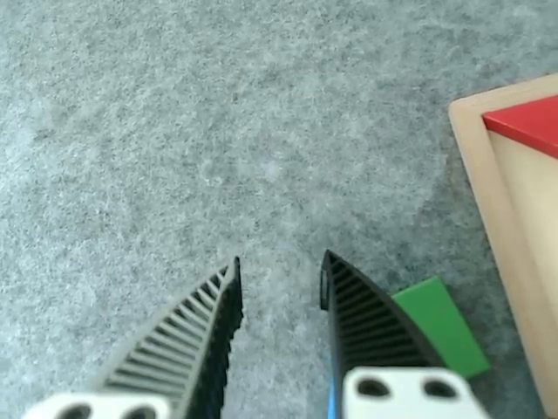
> Give the depth of the point at 282,158 relative to the camera. Answer in a sentence.
The photo places the point at 282,158 at a depth of 18cm.
> For this image, determine the depth of the point at 63,117. Answer in a sentence.
From the look of it, the point at 63,117 is 23cm from the camera.
> What distance is the point at 149,137 from the camera at? Answer in a sentence.
From the lens, the point at 149,137 is about 21cm away.
